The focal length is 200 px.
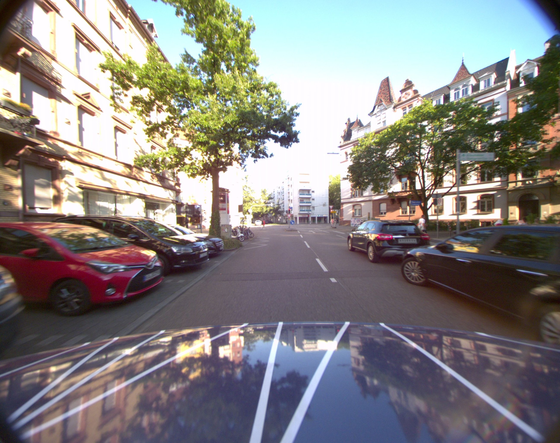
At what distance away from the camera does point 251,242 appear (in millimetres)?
15667

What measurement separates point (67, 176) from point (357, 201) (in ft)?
128

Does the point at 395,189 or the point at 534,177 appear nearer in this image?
the point at 534,177

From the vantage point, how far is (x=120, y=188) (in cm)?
1302

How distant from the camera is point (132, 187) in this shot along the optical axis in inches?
556

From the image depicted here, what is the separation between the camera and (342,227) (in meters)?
36.0

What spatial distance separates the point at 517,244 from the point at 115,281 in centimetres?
620

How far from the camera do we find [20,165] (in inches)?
321

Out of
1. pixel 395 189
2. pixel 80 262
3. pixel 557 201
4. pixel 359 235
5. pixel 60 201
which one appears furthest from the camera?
pixel 395 189

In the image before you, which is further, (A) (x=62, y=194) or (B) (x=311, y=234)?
(B) (x=311, y=234)

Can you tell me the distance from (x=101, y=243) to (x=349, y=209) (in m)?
40.7

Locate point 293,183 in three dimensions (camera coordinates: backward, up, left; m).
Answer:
(-72.96, 14.87, -4.51)

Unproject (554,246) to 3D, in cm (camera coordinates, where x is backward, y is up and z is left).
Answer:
(-221, -25, -307)

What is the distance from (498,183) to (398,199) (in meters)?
11.1

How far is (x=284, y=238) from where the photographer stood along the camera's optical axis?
686 inches

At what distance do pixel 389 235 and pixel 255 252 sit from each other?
6515 mm

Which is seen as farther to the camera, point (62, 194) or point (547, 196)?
point (547, 196)

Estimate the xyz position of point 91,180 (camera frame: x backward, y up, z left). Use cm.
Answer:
(-1101, 242, 1064)

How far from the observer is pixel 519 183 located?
73.6 feet

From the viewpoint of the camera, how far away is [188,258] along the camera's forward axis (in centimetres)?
571

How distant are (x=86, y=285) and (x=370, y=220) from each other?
34166mm

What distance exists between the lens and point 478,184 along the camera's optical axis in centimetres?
2518

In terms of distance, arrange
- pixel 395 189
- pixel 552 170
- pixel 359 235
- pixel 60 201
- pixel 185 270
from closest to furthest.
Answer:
1. pixel 185 270
2. pixel 359 235
3. pixel 60 201
4. pixel 552 170
5. pixel 395 189
